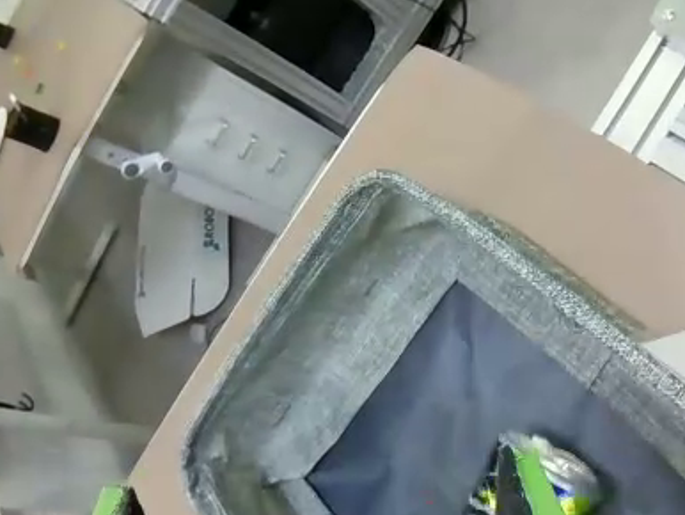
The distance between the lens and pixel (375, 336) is 38.8 centimetres.
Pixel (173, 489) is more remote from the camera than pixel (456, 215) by 20.1 centimetres.
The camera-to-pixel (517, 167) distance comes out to 37.6 centimetres.
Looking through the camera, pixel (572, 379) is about 31.3 centimetres away.
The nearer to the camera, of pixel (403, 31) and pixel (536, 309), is pixel (536, 309).
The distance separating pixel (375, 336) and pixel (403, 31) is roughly 127.6 centimetres.
